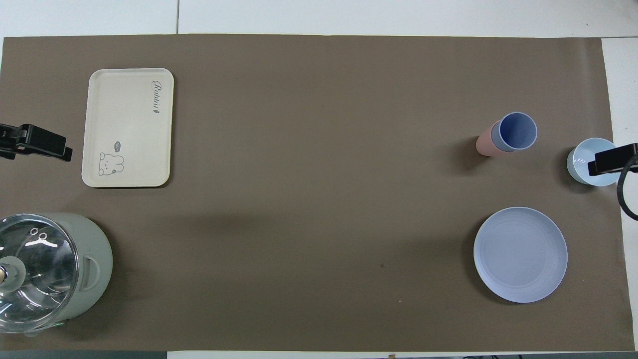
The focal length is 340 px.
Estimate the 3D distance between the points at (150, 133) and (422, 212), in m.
0.71
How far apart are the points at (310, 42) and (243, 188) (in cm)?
42.3
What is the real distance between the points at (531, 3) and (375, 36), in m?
0.43
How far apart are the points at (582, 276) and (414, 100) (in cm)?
59.4
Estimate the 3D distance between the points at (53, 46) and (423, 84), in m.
0.98
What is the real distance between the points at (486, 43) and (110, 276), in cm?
111.0
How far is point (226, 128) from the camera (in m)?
0.88
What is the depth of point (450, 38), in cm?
90.2
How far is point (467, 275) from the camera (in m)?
0.83
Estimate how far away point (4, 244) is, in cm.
74.2
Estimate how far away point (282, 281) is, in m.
0.83
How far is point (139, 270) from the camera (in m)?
0.83
